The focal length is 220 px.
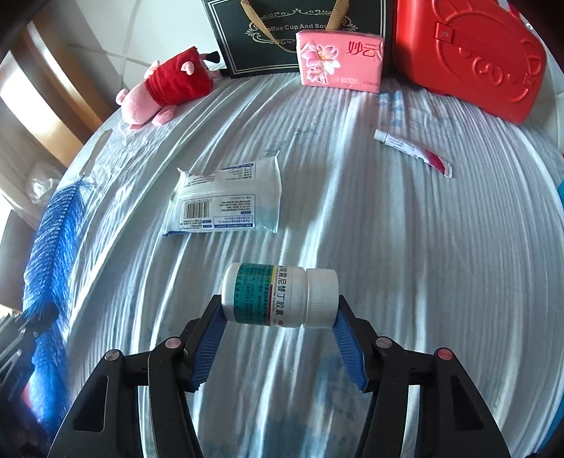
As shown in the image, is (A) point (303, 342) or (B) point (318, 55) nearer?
(A) point (303, 342)

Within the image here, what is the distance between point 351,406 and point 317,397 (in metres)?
0.028

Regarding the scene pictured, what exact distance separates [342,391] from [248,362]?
0.241 ft

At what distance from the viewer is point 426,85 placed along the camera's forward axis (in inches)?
9.27

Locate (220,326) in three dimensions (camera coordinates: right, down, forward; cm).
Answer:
(-3.1, 4.8, 9.9)

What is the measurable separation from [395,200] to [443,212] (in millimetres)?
53

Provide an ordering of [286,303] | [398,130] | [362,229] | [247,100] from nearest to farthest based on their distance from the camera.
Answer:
[286,303] → [362,229] → [398,130] → [247,100]

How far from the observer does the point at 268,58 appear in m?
0.288

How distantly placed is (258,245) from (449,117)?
0.324 metres

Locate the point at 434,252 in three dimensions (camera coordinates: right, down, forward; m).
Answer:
(0.130, 0.018, 0.154)

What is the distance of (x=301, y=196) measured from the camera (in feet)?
0.643

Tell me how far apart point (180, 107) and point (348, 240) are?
0.357 m

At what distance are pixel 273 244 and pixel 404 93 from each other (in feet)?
1.000

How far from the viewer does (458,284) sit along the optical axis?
0.453ft

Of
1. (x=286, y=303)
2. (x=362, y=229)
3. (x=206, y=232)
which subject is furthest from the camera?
(x=206, y=232)

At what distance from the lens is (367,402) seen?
11.4cm

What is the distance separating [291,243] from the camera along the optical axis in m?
0.178

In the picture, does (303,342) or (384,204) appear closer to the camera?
(303,342)

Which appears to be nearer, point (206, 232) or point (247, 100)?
point (206, 232)

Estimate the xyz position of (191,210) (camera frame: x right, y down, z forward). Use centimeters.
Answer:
(-8.2, -1.7, 18.9)

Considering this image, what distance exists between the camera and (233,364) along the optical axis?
0.142 metres

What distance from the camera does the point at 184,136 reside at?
26.7 cm

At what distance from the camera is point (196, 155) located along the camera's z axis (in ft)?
0.802
